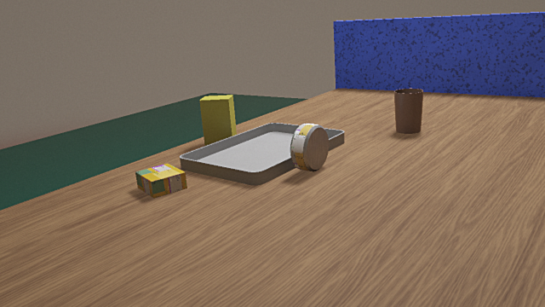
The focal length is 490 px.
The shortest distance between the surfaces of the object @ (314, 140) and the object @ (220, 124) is 230 millimetres.
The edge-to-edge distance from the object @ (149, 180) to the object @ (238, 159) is 47 millimetres.
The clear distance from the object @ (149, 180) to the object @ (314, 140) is 187 millimetres.
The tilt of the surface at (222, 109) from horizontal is 90°.
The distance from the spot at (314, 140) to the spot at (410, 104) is 308 millimetres.
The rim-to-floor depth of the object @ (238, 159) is 22 millimetres.
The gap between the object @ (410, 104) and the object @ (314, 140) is 251 millimetres.
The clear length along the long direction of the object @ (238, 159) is 298 millimetres.
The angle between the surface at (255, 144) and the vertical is 90°.
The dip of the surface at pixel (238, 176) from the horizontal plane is 90°.
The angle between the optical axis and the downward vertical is 73°.
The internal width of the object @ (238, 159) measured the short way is 204 millimetres.
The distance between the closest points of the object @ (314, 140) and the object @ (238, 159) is 12 millimetres.
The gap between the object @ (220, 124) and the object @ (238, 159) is 8 millimetres.
